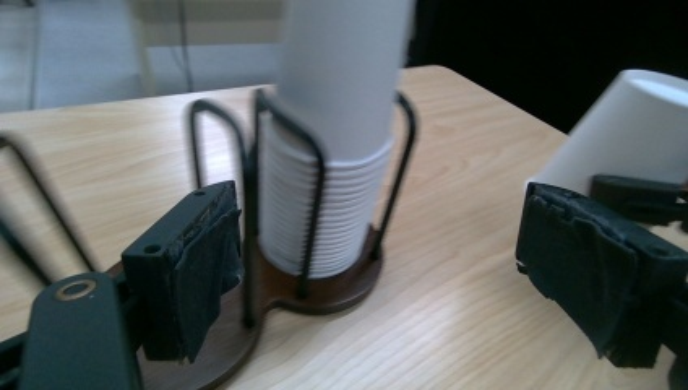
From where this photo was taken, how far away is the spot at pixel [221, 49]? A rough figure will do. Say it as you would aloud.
Two hundred twenty-six centimetres
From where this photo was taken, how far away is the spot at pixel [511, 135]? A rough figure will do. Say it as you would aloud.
Forty-eight centimetres
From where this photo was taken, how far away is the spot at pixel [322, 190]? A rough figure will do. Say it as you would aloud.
Seventeen centimetres
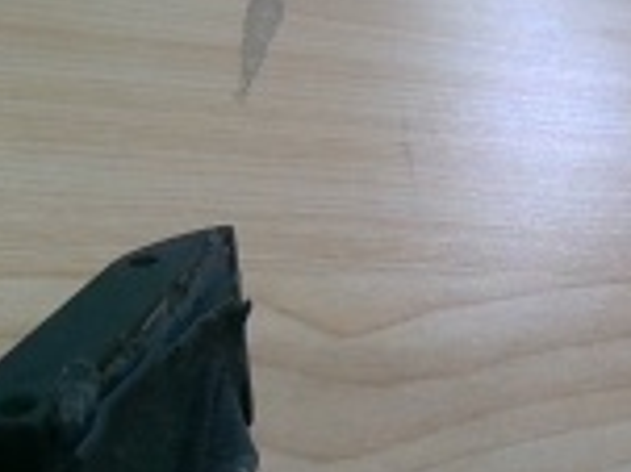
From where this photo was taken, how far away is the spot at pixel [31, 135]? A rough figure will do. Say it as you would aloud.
Nineteen centimetres
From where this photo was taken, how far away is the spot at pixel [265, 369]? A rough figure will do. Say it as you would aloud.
Fifteen centimetres
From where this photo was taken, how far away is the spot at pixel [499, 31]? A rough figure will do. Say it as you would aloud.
Twenty-three centimetres
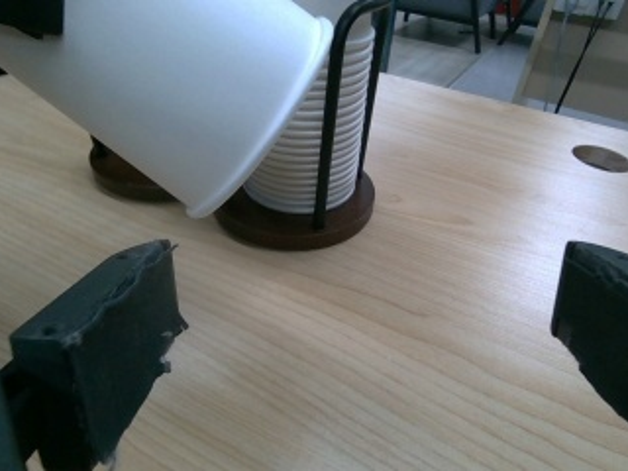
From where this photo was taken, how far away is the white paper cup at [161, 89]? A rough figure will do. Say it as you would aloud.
Eleven centimetres
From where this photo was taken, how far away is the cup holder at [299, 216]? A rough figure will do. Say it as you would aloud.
Twenty-six centimetres
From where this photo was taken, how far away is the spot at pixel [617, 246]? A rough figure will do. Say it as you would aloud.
Twenty-seven centimetres
